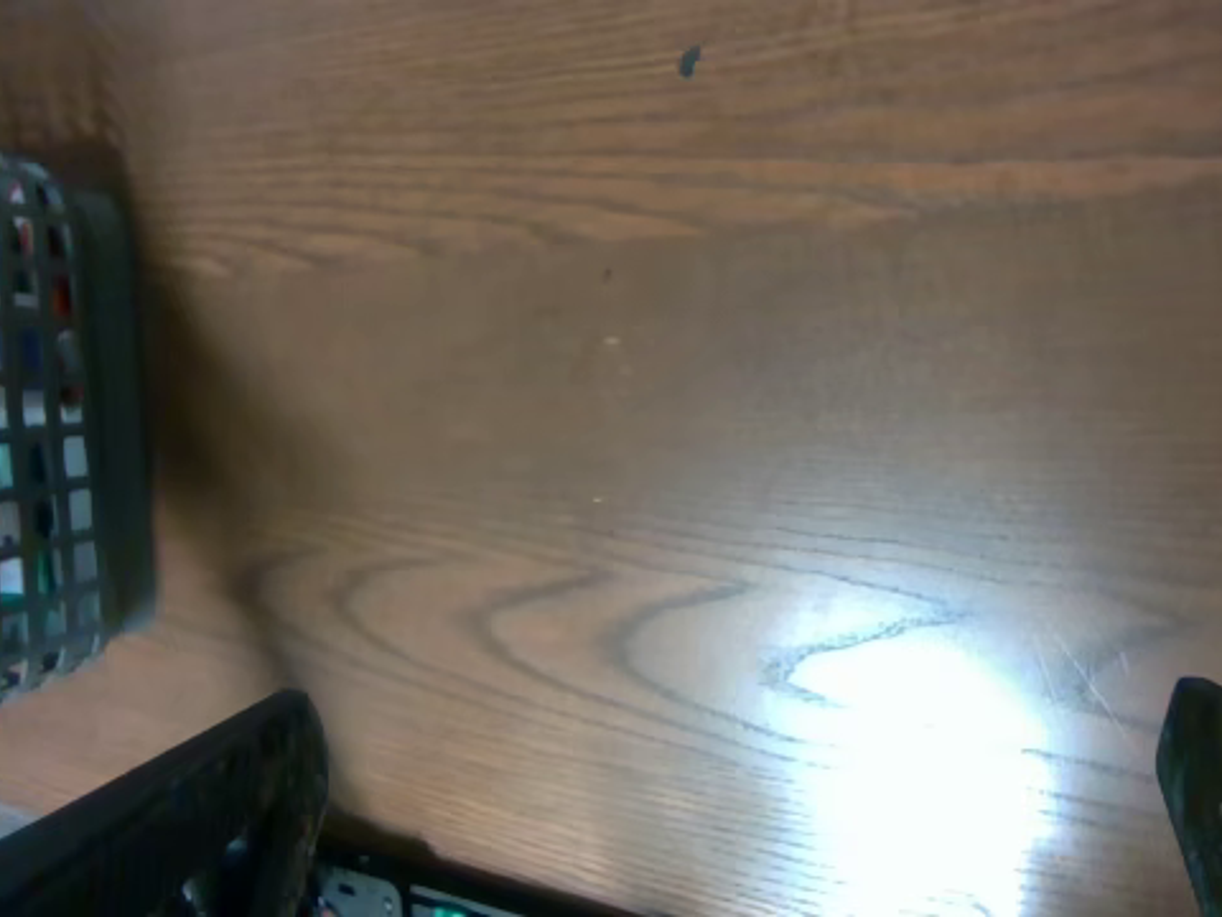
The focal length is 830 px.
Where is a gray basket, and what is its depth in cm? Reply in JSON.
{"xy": [36, 536], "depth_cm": 53.2}
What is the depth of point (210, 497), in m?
0.58
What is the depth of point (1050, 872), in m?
0.38
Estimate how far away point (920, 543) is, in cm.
39.0
